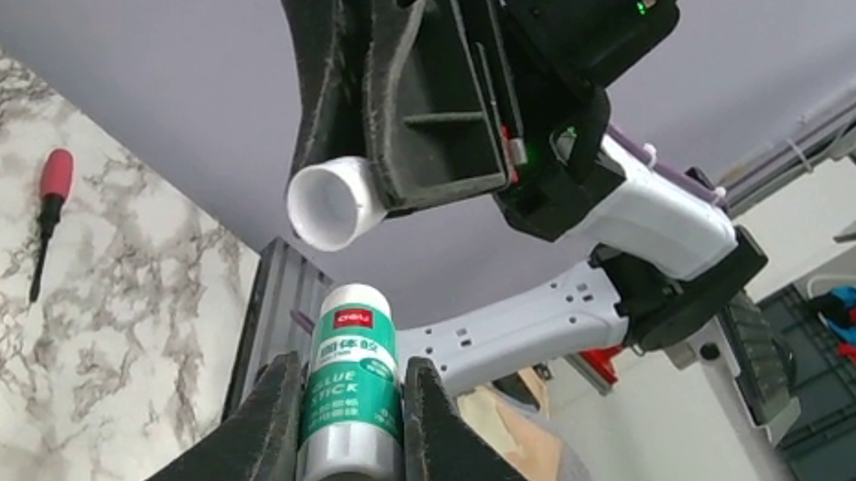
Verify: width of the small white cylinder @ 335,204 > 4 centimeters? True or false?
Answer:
false
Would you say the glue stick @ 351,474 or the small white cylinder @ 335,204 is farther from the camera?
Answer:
the small white cylinder
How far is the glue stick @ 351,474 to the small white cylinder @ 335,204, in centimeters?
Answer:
9.5 centimeters
